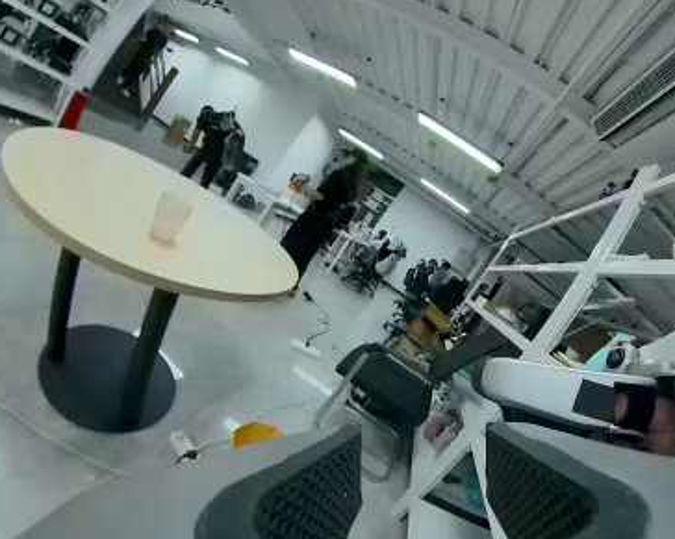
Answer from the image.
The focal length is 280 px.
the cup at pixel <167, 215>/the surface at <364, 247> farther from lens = The surface at <364, 247>
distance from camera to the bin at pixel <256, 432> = 0.93 m
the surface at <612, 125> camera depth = 1.19 m
